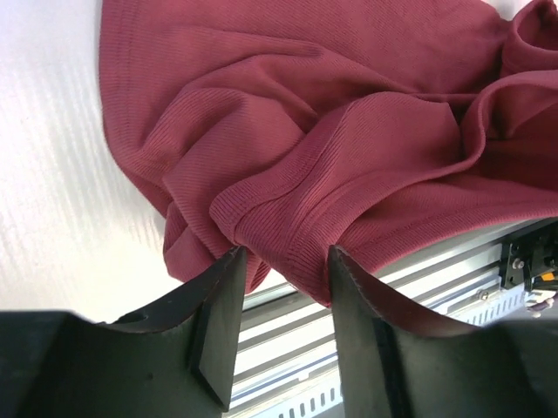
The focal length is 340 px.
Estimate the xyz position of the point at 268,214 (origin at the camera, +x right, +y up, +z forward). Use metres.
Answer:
(-0.007, -0.002, 0.156)

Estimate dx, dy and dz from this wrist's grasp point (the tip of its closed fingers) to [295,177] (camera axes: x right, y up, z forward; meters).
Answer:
(0.005, 0.035, 0.019)

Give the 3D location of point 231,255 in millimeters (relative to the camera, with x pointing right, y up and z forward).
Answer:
(-19, -17, 128)

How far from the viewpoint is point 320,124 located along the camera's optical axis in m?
0.20

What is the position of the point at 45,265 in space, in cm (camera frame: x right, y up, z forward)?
(-13.5, -3.2, 19.1)

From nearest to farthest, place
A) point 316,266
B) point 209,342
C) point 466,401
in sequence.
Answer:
point 466,401 → point 209,342 → point 316,266

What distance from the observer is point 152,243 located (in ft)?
0.70

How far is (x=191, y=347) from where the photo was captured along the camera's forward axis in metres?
0.06

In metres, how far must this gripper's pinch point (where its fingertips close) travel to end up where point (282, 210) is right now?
0.02

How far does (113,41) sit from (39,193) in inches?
3.50

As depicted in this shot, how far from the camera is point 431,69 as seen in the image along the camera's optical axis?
255 mm

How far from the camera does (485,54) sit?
268mm

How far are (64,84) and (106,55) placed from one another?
0.084 feet

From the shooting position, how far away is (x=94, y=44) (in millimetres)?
170

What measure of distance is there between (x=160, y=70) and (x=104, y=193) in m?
0.08

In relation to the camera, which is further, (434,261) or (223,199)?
(434,261)

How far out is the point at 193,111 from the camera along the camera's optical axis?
17.4 cm

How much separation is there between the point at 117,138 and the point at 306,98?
4.40 inches

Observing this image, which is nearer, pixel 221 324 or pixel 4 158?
pixel 221 324

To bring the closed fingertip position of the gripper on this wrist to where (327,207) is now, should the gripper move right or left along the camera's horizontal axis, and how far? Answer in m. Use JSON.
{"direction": "right", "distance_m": 0.020}

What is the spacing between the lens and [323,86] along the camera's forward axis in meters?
0.21

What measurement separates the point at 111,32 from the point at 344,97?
138 mm

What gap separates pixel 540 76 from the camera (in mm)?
199

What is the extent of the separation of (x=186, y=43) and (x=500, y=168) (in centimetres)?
21.8

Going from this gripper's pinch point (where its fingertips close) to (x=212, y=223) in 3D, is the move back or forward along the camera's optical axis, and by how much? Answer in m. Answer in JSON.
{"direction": "forward", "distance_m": 0.020}

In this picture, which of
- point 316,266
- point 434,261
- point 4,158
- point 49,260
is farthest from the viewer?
point 434,261
